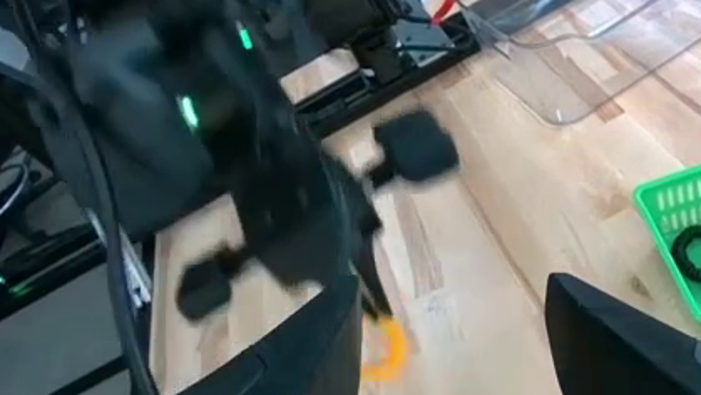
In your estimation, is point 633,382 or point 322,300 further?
point 322,300

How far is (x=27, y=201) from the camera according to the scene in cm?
287.4

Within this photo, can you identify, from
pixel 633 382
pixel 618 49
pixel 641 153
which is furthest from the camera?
pixel 618 49

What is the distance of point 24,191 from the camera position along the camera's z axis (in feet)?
9.409

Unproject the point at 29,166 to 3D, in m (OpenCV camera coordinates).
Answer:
(-1.626, -0.154, 2.973)

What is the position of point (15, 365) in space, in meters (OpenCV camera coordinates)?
(-1.284, 0.653, 2.232)

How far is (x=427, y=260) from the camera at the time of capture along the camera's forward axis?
494 mm

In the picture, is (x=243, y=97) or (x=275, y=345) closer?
(x=275, y=345)

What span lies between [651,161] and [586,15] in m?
0.239

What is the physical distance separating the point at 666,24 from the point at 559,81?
12.4 centimetres

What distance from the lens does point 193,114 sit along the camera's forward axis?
0.230 meters

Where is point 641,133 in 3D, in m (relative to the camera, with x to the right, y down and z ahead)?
(0.264, -0.059, 0.469)

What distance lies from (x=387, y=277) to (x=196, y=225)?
0.980 feet

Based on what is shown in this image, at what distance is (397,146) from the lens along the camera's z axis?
0.331 metres

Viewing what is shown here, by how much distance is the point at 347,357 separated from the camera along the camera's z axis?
8.9 centimetres

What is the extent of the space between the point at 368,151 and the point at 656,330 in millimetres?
565

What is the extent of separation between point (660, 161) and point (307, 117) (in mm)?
414

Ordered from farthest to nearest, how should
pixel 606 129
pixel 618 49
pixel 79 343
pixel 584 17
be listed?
pixel 79 343 → pixel 584 17 → pixel 618 49 → pixel 606 129

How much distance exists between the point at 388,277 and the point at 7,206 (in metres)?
2.825

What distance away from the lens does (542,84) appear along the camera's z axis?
567 mm

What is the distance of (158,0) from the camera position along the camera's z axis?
25.1 centimetres

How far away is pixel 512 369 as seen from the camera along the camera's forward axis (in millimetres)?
392

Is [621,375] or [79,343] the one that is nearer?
[621,375]
